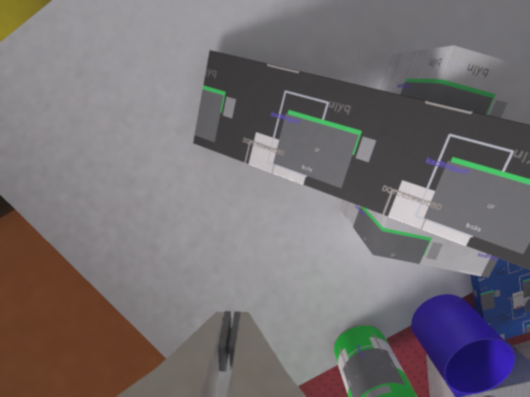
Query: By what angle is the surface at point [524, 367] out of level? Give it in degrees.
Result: About 90°.
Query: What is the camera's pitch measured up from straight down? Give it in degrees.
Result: About 20°.
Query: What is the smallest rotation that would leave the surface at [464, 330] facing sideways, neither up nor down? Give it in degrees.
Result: About 0°.
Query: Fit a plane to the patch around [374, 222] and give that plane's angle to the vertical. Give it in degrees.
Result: About 0°.
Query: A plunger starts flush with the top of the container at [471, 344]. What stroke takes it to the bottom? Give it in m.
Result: About 0.057 m.
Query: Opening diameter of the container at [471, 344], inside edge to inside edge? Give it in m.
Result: About 0.058 m.
